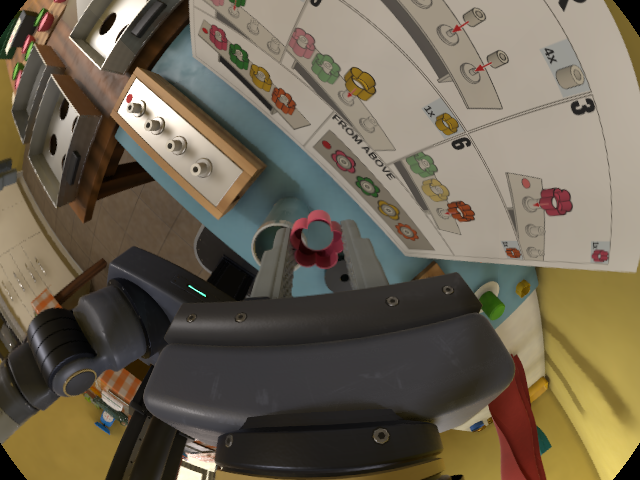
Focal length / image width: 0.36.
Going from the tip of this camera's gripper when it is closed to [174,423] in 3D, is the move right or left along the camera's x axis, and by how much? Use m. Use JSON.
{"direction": "left", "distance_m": 0.040}

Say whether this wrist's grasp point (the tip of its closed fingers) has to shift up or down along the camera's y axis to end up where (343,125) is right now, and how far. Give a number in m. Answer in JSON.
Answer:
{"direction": "up", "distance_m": 0.099}

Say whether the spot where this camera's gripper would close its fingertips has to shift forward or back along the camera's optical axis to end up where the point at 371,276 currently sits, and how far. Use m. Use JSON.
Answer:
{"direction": "back", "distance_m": 0.063}

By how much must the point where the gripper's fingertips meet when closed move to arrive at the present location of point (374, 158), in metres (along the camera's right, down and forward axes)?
(0.052, -0.072, 0.033)

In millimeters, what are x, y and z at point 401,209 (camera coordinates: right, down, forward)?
(88, -33, 236)

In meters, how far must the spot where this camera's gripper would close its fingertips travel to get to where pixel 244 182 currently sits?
0.12

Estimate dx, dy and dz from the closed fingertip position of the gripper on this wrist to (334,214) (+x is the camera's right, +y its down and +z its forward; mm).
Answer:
(21, -31, 138)

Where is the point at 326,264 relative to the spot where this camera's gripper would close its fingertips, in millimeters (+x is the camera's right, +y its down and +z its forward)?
(6, 20, -5)

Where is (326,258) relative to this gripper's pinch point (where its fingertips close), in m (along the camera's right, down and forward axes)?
(0.007, 0.016, 0.003)

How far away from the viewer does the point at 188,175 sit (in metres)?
0.23

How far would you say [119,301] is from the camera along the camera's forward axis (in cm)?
25.2

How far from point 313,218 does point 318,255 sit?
0.04m

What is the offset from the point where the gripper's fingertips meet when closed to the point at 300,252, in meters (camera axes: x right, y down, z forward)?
(-0.012, 0.012, 0.003)

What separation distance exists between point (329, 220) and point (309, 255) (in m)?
0.04

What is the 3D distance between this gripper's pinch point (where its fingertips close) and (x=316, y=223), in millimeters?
143

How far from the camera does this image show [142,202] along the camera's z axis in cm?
106.4

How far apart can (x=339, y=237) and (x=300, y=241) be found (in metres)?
0.03

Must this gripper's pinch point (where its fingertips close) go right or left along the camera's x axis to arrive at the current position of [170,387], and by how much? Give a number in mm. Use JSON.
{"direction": "left", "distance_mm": 41}

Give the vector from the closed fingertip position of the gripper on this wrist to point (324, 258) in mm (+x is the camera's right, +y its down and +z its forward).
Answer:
(5, 17, 4)

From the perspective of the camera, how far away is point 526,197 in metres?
0.11
